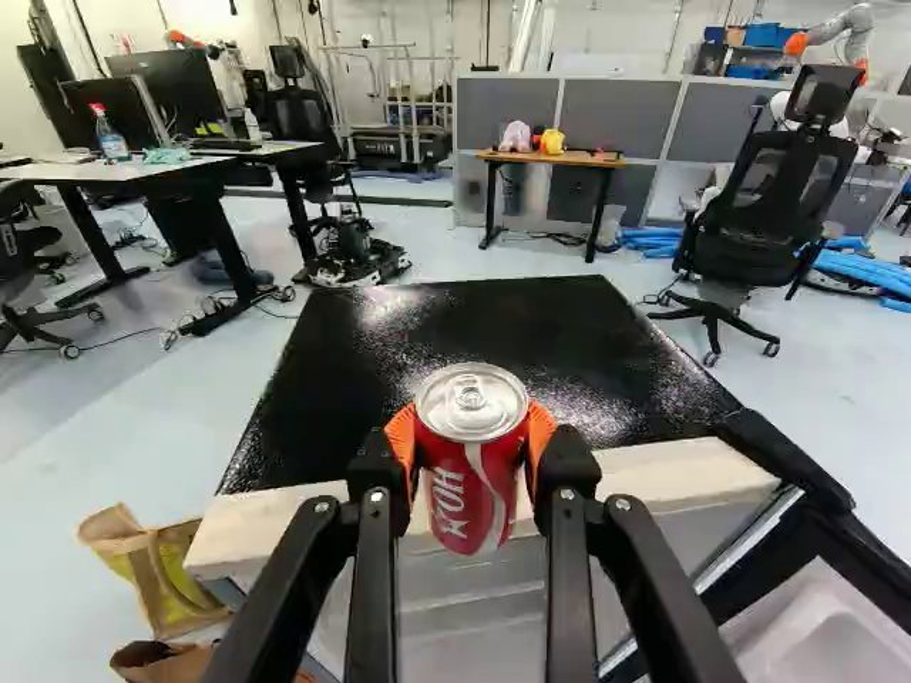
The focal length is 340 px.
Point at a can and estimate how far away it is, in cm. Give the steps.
Pixel: (473, 404)
Endpoints: (422, 458), (518, 458)
Size in pixels = 518 - 422 = 96 px
Actual size ≈ 4.7 cm
Depth = focal length × actual size / size in pixels = 340 × 4.7 / 96 = 16.6 cm
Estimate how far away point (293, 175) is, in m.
2.002
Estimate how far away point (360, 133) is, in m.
4.954
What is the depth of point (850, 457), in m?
1.233
